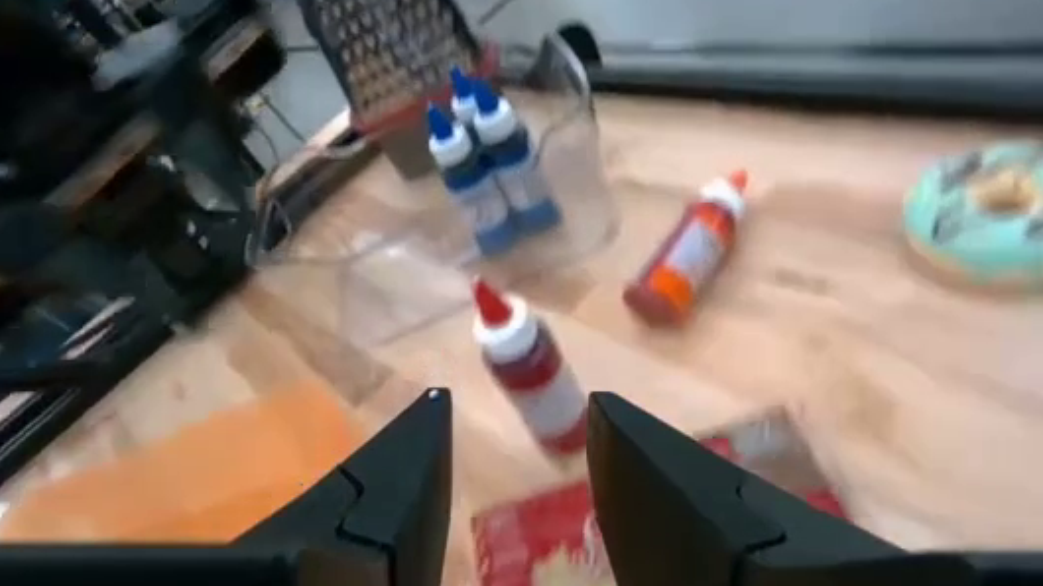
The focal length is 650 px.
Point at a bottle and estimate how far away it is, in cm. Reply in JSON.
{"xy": [685, 262], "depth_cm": 36.6}
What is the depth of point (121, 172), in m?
0.261
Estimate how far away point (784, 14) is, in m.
2.331
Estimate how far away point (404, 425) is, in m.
0.090
